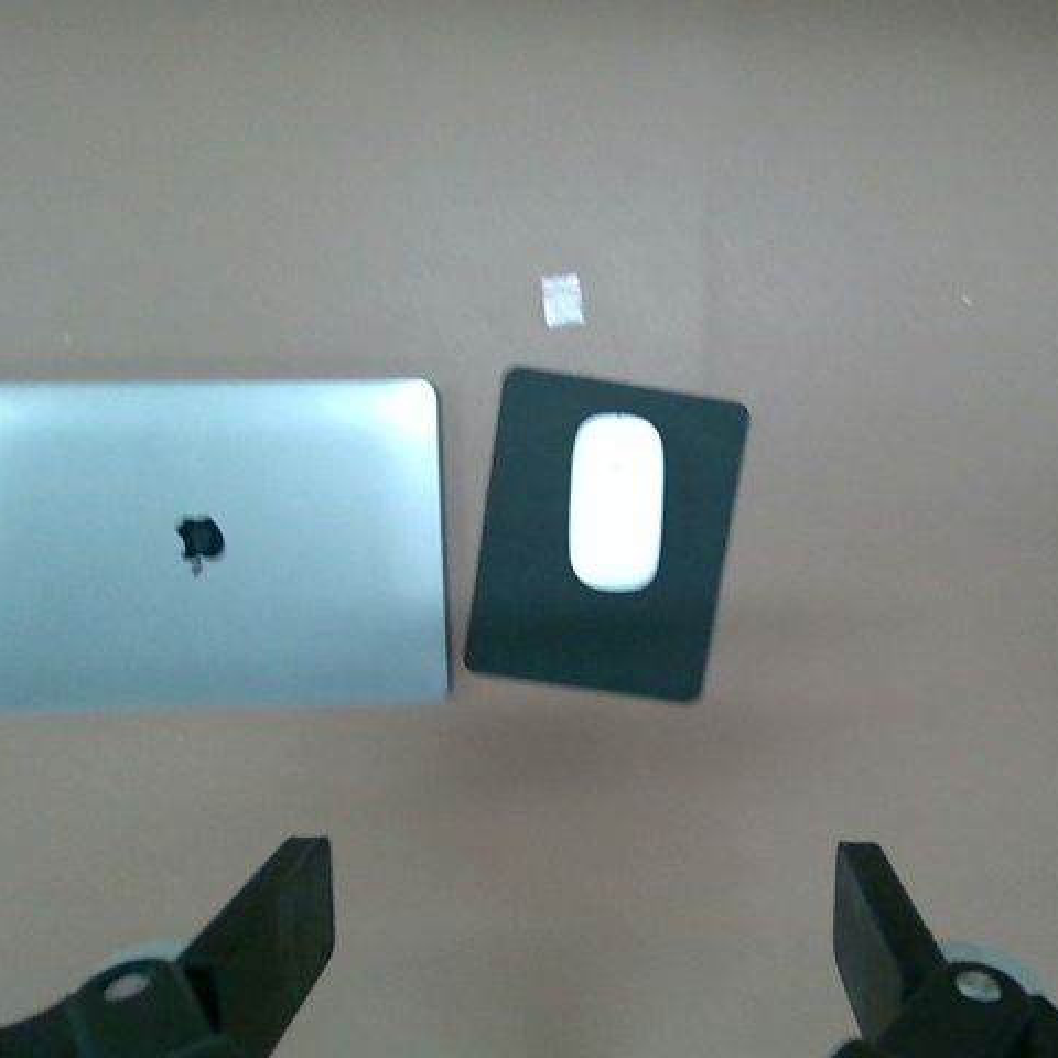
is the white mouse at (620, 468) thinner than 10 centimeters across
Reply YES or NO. YES
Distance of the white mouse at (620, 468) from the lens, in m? About 0.562 meters
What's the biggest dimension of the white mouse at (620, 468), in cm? About 11.8 centimeters
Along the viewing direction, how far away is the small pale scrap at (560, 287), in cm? About 54.7 centimeters
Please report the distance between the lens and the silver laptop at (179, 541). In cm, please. About 54.7 centimeters
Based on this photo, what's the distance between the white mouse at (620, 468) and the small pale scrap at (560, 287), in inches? About 4.8 inches
